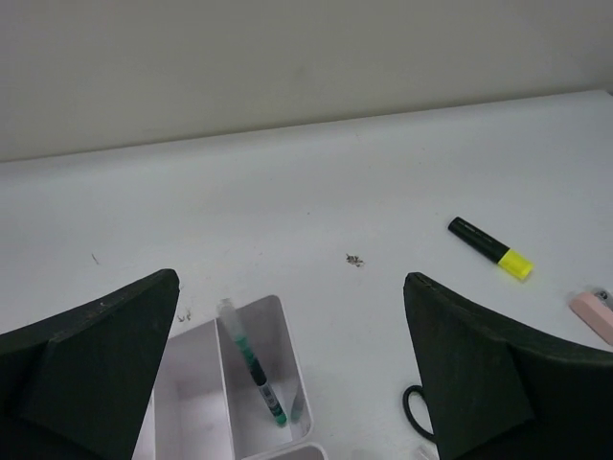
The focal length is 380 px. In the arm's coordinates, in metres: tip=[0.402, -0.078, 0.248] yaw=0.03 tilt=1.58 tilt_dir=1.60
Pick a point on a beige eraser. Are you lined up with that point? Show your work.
Beige eraser: pixel (588, 307)
Spot straight below the gripper: (281, 420)
Offset right in the image ≈ 0.323 m
Offset up in the image ≈ 0.115 m
Image right, in the arm's axes = (cos(yaw), sin(yaw)) = (cos(0.03), sin(0.03)) = (1.000, 0.030)
Image up, in the arm's axes = (-sin(yaw), cos(yaw)) = (-0.030, 1.000)
Move = offset right · image right + offset up · image up = 0.323 · (1.000, 0.030) + 0.115 · (-0.030, 1.000) = (0.320, 0.125) m
New position = tip + move = (0.402, -0.078) + (0.320, 0.125) = (0.722, 0.047) m
Length of the move = √(0.320² + 0.125²) = 0.344 m
Lined up (within 0.02 m)? 0.344 ≥ 0.02, so no
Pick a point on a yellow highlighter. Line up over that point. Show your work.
Yellow highlighter: pixel (499, 253)
Spot straight below the gripper: (281, 420)
Offset right in the image ≈ 0.249 m
Offset up in the image ≈ 0.185 m
Image right, in the arm's axes = (cos(yaw), sin(yaw)) = (cos(0.03), sin(0.03)) = (1.000, 0.030)
Image up, in the arm's axes = (-sin(yaw), cos(yaw)) = (-0.030, 1.000)
Move = offset right · image right + offset up · image up = 0.249 · (1.000, 0.030) + 0.185 · (-0.030, 1.000) = (0.243, 0.192) m
New position = tip + move = (0.402, -0.078) + (0.243, 0.192) = (0.645, 0.114) m
Length of the move = √(0.243² + 0.192²) = 0.310 m
Lined up to begin with (within 0.02 m)? 0.310 ≥ 0.02, so no
